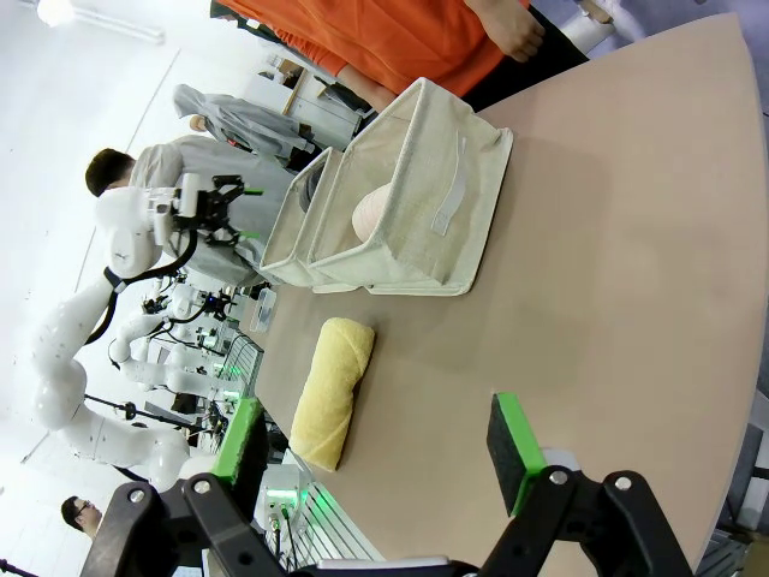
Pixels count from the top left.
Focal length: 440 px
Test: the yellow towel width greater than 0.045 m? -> Yep
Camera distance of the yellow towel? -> 0.607 m
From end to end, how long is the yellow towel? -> 0.211 m
